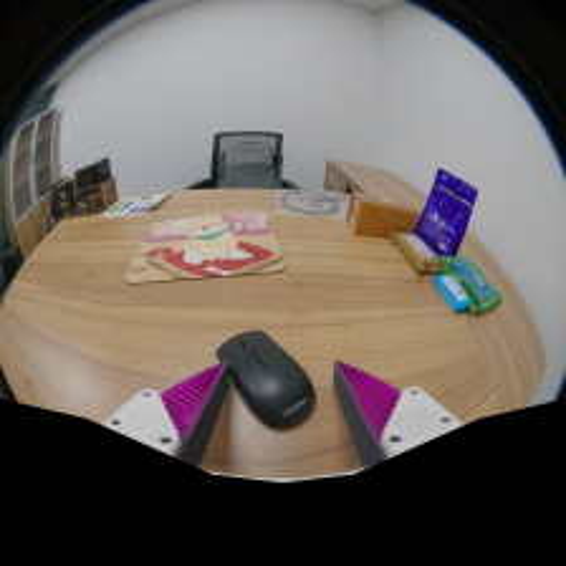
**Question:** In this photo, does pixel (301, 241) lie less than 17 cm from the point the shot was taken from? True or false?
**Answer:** False.

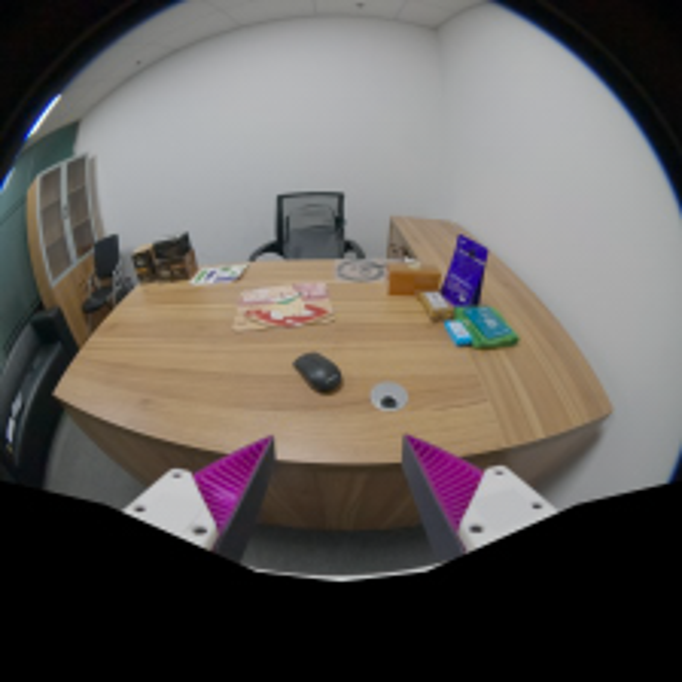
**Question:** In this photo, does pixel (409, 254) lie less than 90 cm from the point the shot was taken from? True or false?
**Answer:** False.

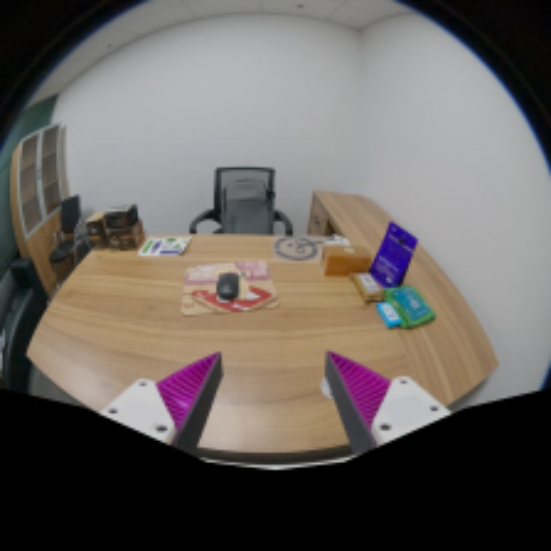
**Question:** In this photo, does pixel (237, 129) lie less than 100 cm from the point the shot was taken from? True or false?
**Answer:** False.

